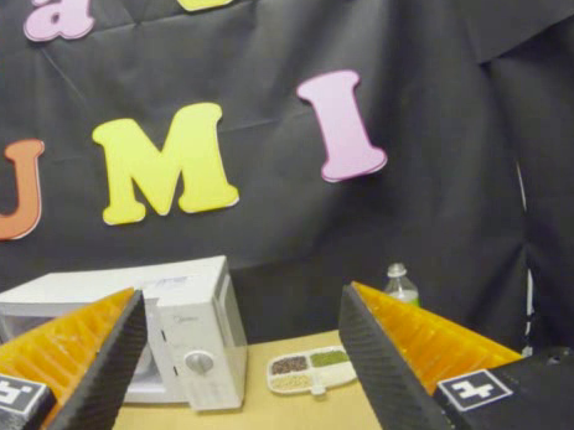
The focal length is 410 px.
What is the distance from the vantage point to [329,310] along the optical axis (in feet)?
3.07

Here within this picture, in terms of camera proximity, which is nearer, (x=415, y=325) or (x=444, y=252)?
(x=415, y=325)

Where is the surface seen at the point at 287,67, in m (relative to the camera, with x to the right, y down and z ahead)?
(0.007, -0.401, 0.900)

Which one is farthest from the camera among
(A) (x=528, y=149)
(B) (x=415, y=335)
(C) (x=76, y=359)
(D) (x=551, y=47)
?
(A) (x=528, y=149)

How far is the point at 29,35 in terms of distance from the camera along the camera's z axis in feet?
2.66

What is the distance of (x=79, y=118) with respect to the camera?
89.3 cm

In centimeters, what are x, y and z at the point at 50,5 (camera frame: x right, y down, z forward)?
(-66.1, -64.3, 81.5)

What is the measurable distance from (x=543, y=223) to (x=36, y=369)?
103.2cm

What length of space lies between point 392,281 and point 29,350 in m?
0.60

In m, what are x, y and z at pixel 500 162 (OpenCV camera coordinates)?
(0.558, -0.119, 0.914)

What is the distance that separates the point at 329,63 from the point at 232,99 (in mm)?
261

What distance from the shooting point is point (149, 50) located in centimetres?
89.2

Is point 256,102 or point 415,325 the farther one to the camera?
point 256,102

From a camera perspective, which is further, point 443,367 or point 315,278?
point 315,278

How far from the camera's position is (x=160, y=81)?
0.90 m

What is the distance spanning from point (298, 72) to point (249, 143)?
0.758 feet

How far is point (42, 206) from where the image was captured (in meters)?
0.89

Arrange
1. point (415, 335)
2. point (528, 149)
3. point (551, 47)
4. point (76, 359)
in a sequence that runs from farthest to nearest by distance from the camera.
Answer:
point (528, 149)
point (551, 47)
point (415, 335)
point (76, 359)

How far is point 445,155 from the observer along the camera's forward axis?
0.92m

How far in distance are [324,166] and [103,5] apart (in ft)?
2.54

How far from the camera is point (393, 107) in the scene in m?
0.92

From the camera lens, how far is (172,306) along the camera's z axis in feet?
1.72

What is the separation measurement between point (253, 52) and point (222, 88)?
0.13m
